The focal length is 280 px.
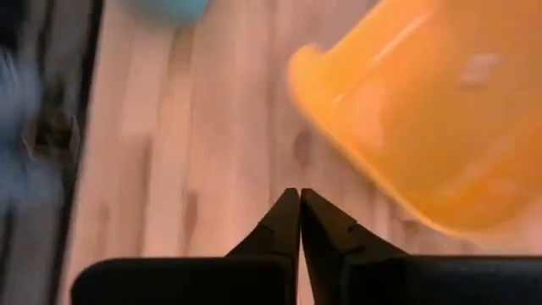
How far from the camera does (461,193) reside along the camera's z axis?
0.193m

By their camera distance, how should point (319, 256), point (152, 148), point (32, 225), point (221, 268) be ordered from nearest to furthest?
point (221, 268)
point (319, 256)
point (152, 148)
point (32, 225)

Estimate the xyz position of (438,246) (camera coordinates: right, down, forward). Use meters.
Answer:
(0.115, 0.066, 0.192)

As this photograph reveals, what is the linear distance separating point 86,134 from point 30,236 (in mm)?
129

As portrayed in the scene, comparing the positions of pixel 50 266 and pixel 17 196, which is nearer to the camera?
pixel 50 266

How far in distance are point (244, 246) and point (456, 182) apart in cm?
19.0

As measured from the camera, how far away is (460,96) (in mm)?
205

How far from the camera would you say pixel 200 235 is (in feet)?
0.805

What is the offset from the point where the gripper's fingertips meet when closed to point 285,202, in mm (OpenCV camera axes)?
(-7, -2, -20)

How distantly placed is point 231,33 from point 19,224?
322mm

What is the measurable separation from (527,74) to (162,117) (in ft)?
1.022

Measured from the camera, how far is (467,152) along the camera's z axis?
0.643 feet

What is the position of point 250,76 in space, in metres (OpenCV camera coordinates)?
(-0.025, -0.072, 0.262)

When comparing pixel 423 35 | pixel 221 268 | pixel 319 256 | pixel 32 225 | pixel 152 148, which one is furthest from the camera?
pixel 32 225

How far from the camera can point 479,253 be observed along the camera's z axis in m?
0.184

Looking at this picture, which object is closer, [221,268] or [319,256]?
[221,268]

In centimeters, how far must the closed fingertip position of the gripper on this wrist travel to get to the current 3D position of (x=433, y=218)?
13.1

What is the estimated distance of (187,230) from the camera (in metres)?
0.250

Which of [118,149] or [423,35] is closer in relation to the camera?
[423,35]

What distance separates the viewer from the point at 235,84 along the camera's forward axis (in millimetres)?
266

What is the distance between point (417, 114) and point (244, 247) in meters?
0.196

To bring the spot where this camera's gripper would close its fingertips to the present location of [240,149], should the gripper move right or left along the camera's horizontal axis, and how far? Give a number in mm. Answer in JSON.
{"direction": "left", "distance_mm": 43}

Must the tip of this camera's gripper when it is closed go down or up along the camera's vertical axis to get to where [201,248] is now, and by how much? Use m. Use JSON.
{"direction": "down", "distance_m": 0.067}

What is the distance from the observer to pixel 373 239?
65 millimetres

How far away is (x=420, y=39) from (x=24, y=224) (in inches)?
17.59

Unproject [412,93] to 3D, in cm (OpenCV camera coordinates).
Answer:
(10.7, -4.6, 21.5)

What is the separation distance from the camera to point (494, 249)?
0.182 metres
